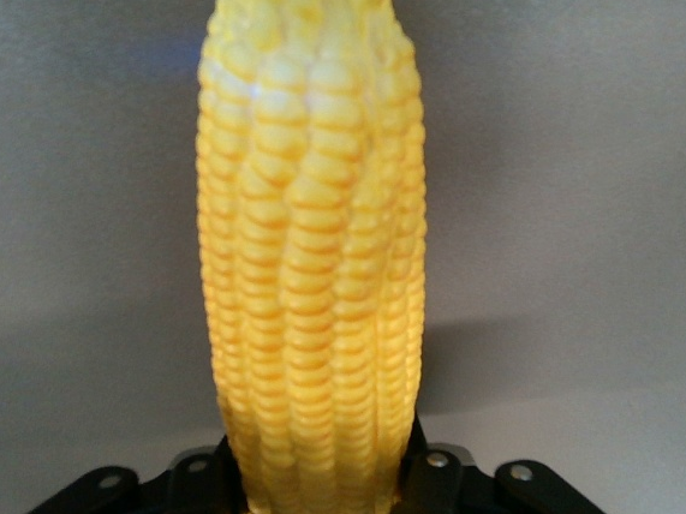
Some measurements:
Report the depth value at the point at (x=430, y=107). 10.3 cm
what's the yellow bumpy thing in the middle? It's an ear of corn with the husk off, possibly a fake one.
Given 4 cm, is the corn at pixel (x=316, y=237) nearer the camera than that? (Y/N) N
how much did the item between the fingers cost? Can't tell from a photo.
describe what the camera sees A yellow ear of corn stands upright between black gripper fingers in front of a plain grey surface.
